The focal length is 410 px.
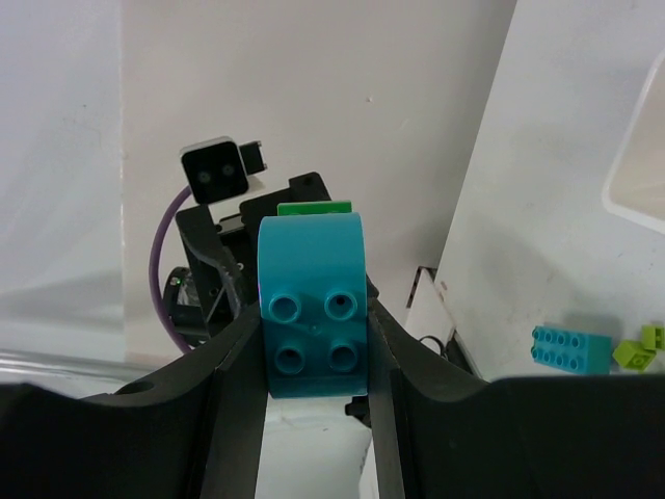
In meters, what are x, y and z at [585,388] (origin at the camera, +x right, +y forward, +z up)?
(0.021, 0.033, -0.011)

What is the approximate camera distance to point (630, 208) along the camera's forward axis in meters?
0.236

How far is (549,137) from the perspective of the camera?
42.8cm

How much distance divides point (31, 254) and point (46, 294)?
0.292 ft

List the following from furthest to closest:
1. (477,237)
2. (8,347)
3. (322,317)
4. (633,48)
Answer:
1. (8,347)
2. (477,237)
3. (633,48)
4. (322,317)

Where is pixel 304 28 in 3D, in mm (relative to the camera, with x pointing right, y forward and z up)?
(-43, 600, 330)

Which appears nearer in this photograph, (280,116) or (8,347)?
(280,116)

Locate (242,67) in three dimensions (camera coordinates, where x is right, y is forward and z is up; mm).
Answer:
(-138, 614, 279)

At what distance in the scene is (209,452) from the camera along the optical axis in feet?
0.225

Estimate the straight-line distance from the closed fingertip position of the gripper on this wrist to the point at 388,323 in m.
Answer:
0.041

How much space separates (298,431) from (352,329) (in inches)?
36.51

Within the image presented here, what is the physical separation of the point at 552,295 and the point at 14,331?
3.244 ft

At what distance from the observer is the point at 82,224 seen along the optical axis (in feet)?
2.483

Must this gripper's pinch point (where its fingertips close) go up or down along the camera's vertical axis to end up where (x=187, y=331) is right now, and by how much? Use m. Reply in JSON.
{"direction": "down", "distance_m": 0.046}

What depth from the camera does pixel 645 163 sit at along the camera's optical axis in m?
0.244

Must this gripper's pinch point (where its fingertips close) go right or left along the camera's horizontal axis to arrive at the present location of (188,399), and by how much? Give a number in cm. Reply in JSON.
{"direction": "left", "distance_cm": 1.8}

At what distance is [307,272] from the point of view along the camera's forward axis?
11.8cm

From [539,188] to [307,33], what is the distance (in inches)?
15.81

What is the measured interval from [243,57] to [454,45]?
32.1cm

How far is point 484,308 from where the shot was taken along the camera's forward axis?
516 mm

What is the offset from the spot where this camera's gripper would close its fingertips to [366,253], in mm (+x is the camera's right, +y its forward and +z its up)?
(64, 611, 18)

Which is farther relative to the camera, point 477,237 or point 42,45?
point 42,45

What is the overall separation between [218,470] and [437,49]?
67.6cm

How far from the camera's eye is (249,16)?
1.931 ft

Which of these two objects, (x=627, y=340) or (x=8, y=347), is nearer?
(x=627, y=340)

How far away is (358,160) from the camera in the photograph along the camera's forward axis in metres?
0.688

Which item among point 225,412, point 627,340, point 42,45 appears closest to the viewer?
point 225,412
